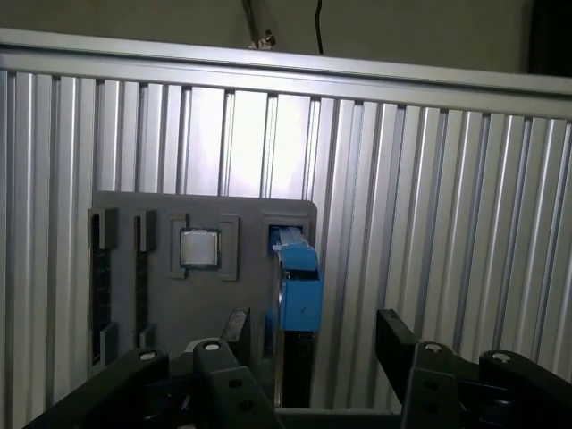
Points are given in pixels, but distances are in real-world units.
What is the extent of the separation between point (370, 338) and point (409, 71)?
0.254 meters

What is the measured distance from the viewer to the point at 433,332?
344mm

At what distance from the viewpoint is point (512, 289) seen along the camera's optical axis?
1.117 ft

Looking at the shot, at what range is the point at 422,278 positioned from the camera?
1.114 ft

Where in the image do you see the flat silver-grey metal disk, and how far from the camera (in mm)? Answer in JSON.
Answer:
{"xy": [280, 357], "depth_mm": 186}

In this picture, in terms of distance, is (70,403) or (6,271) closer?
(70,403)

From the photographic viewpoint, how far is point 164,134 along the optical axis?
1.065 ft

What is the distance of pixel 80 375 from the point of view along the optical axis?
1.117 feet

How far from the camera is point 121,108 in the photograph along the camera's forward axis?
1.056ft

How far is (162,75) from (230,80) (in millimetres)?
62

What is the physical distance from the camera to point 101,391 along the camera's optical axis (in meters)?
0.082

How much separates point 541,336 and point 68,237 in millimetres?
469

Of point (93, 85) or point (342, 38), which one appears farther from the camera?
point (342, 38)

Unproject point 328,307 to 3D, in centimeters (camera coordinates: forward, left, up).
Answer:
(34.0, -4.0, -8.5)

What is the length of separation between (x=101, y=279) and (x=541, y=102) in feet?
1.428

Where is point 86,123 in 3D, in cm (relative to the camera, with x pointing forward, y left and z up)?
(32.2, 18.4, 8.7)

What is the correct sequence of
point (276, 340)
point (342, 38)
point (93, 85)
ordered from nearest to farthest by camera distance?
point (276, 340) < point (93, 85) < point (342, 38)

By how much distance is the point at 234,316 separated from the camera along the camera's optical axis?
13.8cm
